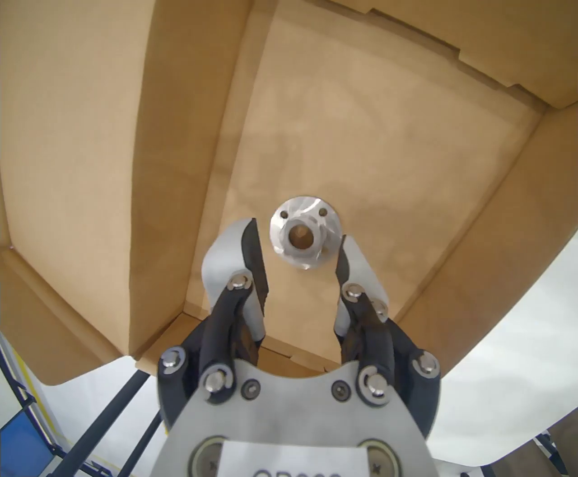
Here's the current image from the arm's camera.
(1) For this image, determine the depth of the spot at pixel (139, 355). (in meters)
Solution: 0.172 m
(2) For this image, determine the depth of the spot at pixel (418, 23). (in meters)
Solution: 0.114 m
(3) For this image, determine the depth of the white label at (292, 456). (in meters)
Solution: 0.046 m
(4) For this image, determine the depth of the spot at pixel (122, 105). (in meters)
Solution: 0.102 m
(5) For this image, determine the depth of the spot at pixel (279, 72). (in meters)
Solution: 0.139 m
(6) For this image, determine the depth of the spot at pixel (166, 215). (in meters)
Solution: 0.142 m
